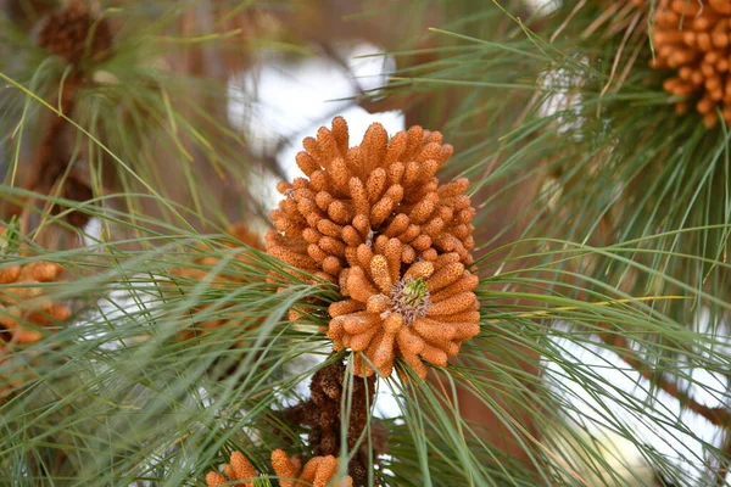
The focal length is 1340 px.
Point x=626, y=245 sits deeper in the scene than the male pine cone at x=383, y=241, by 13.2 centimeters.
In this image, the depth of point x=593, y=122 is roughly 65.8 centimeters.
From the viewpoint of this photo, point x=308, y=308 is 51.8 centimeters away.
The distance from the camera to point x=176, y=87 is 73.7 centimeters.
